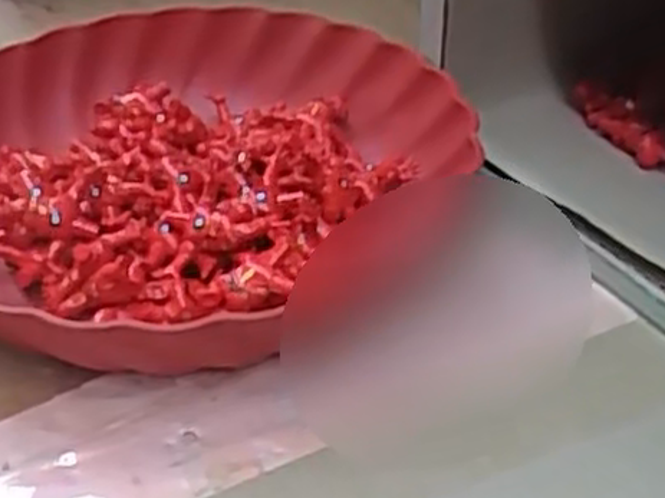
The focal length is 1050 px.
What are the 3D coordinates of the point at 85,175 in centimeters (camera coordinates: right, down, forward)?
(-10.1, -3.0, 42.2)

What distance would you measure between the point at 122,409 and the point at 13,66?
0.23 meters

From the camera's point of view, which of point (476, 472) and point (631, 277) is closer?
point (476, 472)

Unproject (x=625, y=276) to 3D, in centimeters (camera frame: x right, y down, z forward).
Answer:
(11.4, 1.1, 42.3)

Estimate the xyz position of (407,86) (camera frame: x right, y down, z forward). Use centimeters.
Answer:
(3.5, -7.7, 50.3)

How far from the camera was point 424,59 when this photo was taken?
49.5cm

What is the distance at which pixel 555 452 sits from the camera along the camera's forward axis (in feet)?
1.20

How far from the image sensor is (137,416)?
14.80 inches

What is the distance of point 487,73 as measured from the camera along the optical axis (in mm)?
495

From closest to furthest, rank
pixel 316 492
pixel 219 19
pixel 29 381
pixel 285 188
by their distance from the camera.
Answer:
pixel 316 492 → pixel 29 381 → pixel 285 188 → pixel 219 19

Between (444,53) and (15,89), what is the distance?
0.23m

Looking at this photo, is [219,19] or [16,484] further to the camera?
[219,19]

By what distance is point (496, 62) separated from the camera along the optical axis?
0.49 m

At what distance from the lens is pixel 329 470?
14.06 inches

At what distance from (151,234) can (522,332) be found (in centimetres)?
15.0

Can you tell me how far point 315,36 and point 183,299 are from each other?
0.20m

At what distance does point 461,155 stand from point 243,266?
111 millimetres

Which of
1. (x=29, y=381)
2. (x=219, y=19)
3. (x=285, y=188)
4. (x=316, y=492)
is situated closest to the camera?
(x=316, y=492)

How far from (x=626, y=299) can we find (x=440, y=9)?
0.15 m

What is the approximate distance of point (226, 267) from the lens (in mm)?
406

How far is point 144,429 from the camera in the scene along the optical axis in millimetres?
370

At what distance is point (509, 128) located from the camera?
510mm

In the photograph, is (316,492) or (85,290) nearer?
(316,492)
